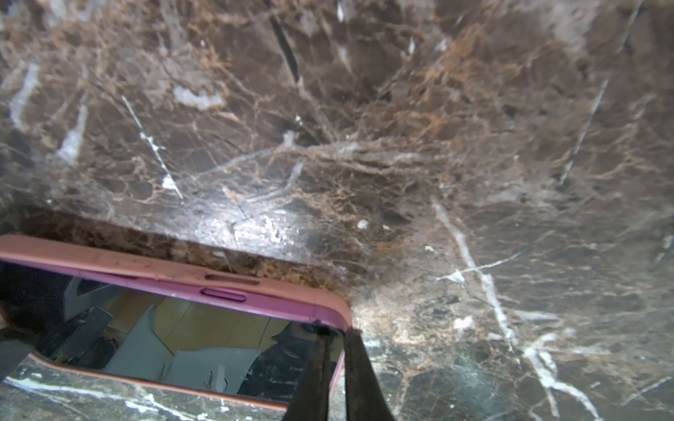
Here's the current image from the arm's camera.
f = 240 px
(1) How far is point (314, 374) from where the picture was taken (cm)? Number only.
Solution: 7
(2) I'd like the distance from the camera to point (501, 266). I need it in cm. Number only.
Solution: 10
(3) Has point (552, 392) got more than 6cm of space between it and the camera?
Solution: yes
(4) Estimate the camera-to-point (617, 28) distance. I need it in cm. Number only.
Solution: 6
